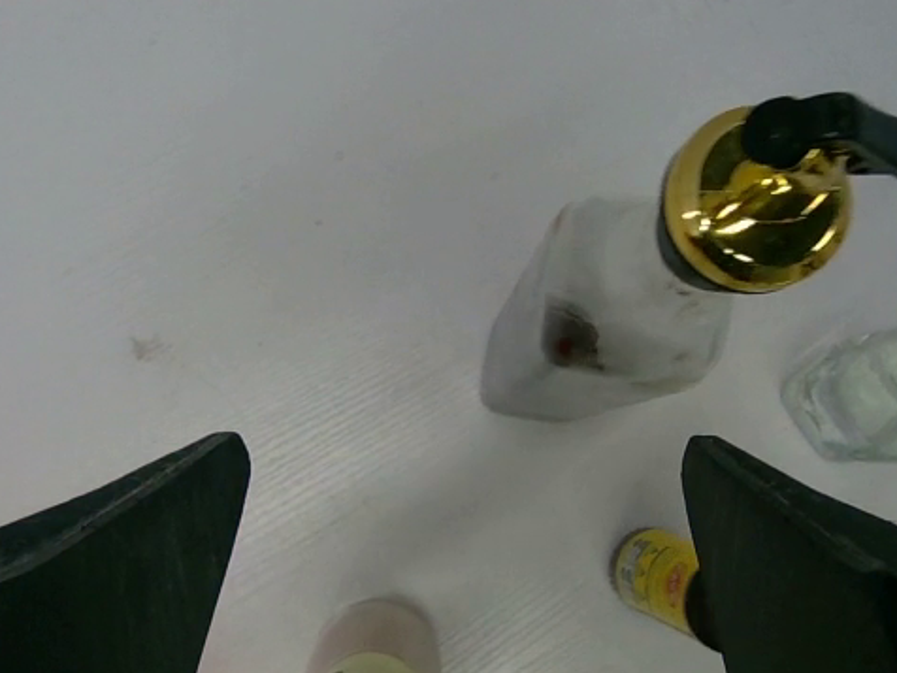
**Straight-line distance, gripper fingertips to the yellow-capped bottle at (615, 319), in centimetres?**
Around 6.1 cm

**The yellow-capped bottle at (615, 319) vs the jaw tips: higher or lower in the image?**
Higher

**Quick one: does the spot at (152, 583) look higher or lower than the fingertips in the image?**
Lower

